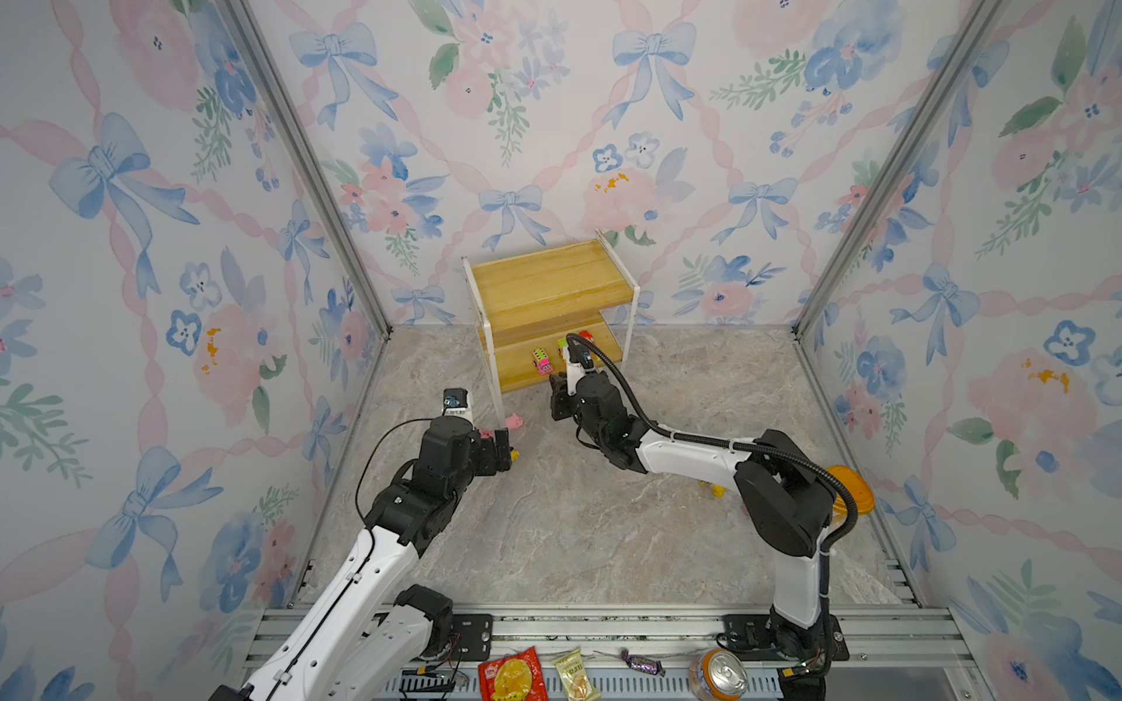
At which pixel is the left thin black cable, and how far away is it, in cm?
(373, 538), 49.7 cm
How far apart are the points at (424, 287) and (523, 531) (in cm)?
68.2
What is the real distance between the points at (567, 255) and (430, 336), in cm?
50.8
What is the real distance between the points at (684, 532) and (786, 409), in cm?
42.5
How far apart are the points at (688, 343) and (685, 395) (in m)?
0.179
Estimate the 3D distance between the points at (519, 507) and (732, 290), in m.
0.791
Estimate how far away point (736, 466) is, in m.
0.533
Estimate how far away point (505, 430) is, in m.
0.715
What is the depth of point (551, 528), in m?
0.884
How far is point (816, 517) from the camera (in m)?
0.509
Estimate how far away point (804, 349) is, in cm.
125.4
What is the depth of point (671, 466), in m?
0.639
